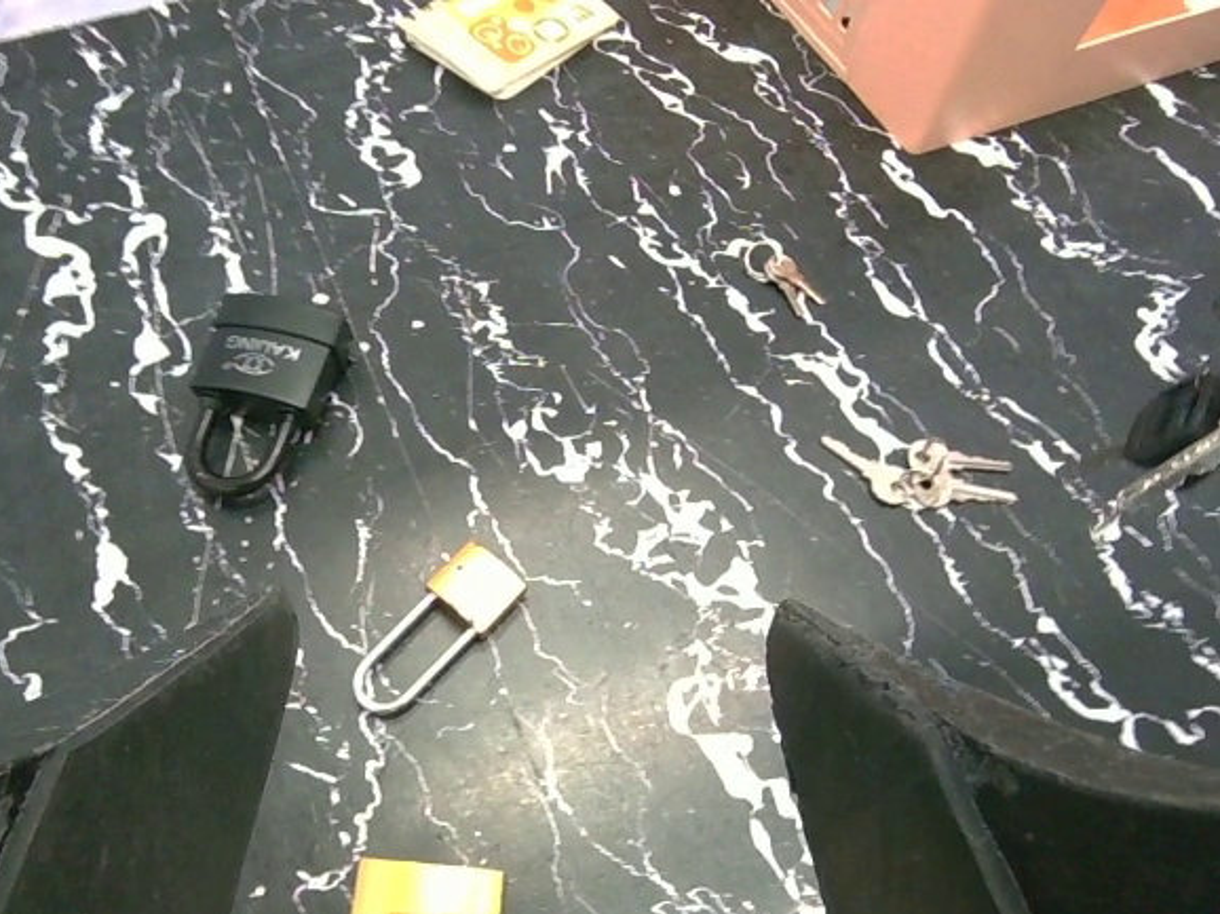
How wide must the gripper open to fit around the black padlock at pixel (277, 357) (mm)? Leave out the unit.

55

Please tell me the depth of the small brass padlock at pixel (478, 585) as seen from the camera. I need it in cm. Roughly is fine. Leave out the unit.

31

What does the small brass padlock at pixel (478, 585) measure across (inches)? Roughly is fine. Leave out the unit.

1

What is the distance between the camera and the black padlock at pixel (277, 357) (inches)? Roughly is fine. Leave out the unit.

13

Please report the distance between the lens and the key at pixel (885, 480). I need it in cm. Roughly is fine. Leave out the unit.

35

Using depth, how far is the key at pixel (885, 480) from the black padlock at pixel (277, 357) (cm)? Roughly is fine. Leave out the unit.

26

